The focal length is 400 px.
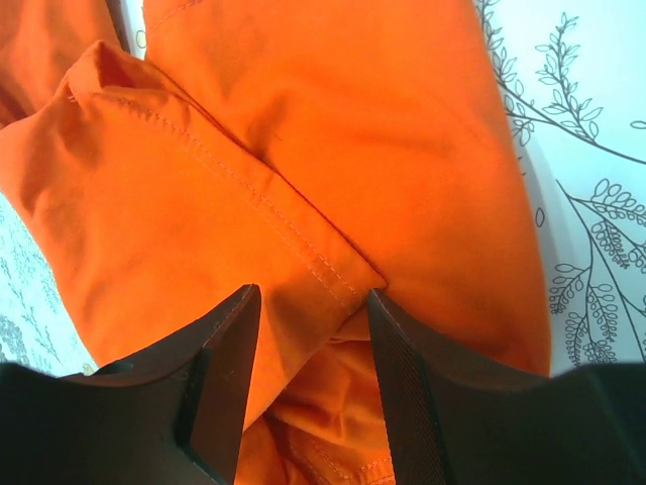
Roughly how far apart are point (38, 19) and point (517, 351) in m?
0.25

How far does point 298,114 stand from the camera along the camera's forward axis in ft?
0.49

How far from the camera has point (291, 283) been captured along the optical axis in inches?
6.24

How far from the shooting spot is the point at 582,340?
0.404 ft

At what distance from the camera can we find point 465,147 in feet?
0.40

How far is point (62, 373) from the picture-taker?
1.149 ft

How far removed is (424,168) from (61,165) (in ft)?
0.50

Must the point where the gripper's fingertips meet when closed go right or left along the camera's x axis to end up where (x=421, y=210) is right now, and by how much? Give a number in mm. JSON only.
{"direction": "right", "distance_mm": 38}

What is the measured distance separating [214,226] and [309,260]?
46mm

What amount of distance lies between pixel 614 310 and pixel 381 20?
4.55 inches

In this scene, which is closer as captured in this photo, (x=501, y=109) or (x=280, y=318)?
(x=501, y=109)

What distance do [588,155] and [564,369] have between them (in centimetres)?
7.0

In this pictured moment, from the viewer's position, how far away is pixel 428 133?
0.13m

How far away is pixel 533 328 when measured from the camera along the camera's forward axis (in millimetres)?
125

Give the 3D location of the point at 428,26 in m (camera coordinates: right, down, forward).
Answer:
(0.035, -0.068, 0.122)

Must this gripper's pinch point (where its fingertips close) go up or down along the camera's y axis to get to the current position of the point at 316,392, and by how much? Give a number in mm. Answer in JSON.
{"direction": "down", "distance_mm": 46}

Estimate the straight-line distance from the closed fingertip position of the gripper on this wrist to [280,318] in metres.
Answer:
0.02

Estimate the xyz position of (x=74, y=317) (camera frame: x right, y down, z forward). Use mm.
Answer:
(-115, 34, 188)

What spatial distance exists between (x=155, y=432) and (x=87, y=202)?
0.15 metres

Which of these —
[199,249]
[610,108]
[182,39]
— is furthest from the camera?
[199,249]

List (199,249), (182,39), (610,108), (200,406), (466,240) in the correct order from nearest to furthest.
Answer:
(200,406)
(610,108)
(466,240)
(182,39)
(199,249)

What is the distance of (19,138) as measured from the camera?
0.16m

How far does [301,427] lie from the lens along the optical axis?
17.9cm

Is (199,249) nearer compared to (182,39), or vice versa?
(182,39)

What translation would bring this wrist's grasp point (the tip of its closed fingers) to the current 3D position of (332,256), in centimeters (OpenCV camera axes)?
(0.8, -1.4, 0.3)

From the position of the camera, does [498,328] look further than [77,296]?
No

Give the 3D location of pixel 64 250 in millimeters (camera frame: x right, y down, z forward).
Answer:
(-115, 2, 180)
